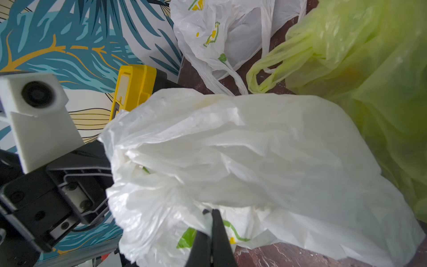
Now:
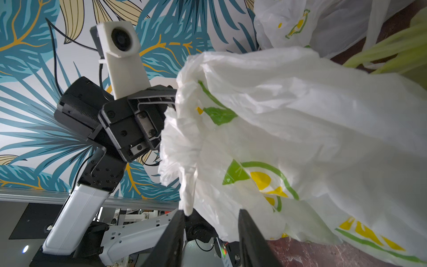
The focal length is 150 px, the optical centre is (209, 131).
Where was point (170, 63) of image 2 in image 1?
[76, 71]
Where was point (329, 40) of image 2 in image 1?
[238, 50]
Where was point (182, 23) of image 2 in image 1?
[86, 24]
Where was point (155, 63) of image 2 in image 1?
[52, 72]
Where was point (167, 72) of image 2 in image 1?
[73, 83]
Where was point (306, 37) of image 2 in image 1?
[220, 46]
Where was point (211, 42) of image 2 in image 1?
[130, 48]
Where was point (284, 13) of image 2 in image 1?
[200, 23]
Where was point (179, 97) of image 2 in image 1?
moved
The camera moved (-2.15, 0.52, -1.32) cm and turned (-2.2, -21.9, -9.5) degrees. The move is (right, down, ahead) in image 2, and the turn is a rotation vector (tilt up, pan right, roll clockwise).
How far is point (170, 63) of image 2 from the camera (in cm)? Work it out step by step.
Same point in image 1: (76, 71)
Lens distortion: small
Corrected for the turn = (76, 71) rotated by (2.2, 21.9, 9.5) degrees = (163, 64)
Parallax in x = 163 - 170 = -7 px, too small to triangulate
Estimated depth ~ 54.3 cm
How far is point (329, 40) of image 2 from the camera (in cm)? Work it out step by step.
Same point in image 1: (238, 50)
Lens distortion: small, but non-square pixels can throw off triangulation
Estimated depth ~ 29.5 cm
